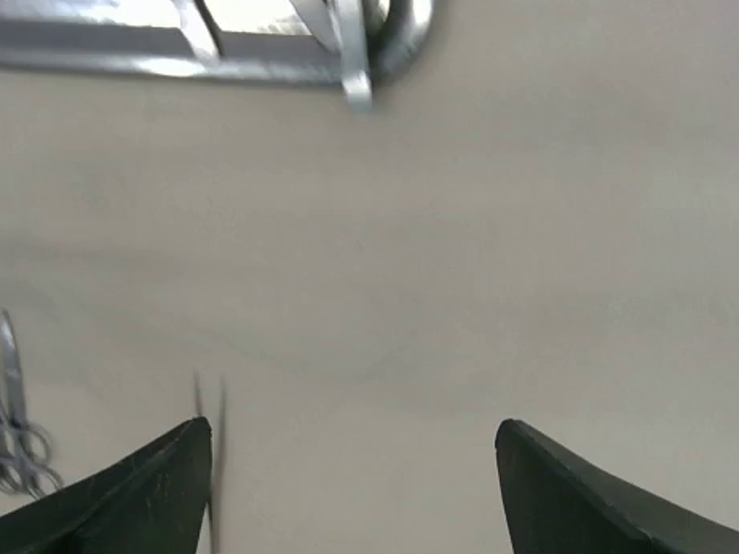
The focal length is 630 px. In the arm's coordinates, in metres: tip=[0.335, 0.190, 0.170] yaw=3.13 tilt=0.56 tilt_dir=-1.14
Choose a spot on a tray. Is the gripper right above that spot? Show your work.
Tray: pixel (179, 19)
Where the gripper would land: (446, 276)
Offset right in the image ≈ -0.121 m
Offset up in the image ≈ 0.110 m
Image right, in the arm's axes = (cos(yaw), sin(yaw)) = (cos(3.13), sin(3.13)) = (-1.000, 0.012)
Image up, in the arm's axes = (-sin(yaw), cos(yaw)) = (-0.012, -1.000)
Move = offset right × image right + offset up × image up = -0.121 × (-1.000, 0.012) + 0.110 × (-0.012, -1.000) = (0.120, -0.111) m
Target = tip + move = (0.335, 0.190) + (0.120, -0.111) = (0.455, 0.079) m
Distance to move = √(0.120² + (-0.111)²) = 0.163 m
Lined up (within 0.02 m)? 0.163 ≥ 0.02, so no
